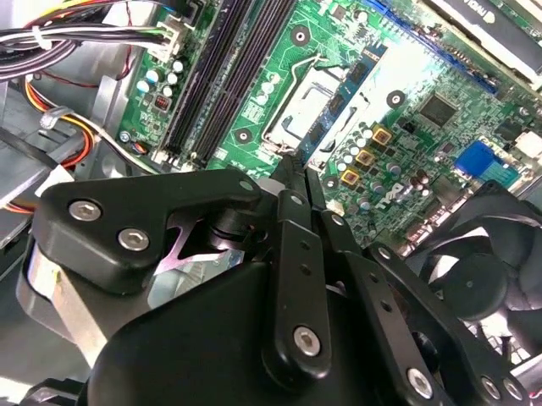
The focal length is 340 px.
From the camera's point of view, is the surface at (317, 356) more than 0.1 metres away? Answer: No
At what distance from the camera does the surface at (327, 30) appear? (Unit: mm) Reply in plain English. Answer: From the lens, the surface at (327, 30) is about 202 millimetres away.
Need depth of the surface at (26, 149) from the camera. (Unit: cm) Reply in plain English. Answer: The surface at (26, 149) has a depth from the camera of 17.8 centimetres.
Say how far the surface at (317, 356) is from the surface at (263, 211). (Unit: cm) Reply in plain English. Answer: The Euclidean distance from the surface at (317, 356) to the surface at (263, 211) measures 6.4 centimetres.
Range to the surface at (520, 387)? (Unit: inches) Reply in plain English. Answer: The surface at (520, 387) appears at a camera distance of 3.4 inches.
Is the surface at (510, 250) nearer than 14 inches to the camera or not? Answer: Yes
